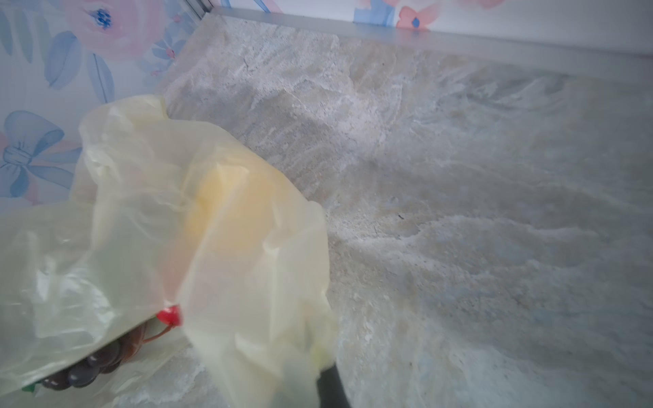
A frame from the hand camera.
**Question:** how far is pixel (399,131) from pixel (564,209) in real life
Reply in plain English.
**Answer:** 10.7 centimetres

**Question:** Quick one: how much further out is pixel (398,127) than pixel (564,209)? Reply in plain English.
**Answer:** Approximately 5.9 centimetres.

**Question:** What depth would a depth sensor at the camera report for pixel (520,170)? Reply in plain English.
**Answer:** Roughly 14.0 centimetres from the viewpoint.

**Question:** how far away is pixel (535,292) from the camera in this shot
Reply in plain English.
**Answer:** Depth: 12.0 centimetres.

